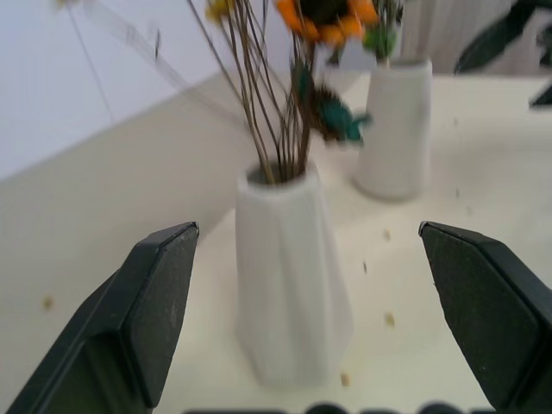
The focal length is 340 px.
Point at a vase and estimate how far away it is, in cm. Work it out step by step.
Position in the image: (393, 159)
Edge pixels: (391, 198), (395, 61)
Apparent size = sqrt((395 - 391)^2 + (198 - 61)^2) = 137 px
Real size: about 13.9 cm
Distance = focal length * real size / apparent size = 340 * 13.9 / 137 = 34.5 cm
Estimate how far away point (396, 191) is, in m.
0.354
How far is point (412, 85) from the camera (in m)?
0.304
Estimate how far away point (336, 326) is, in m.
0.202
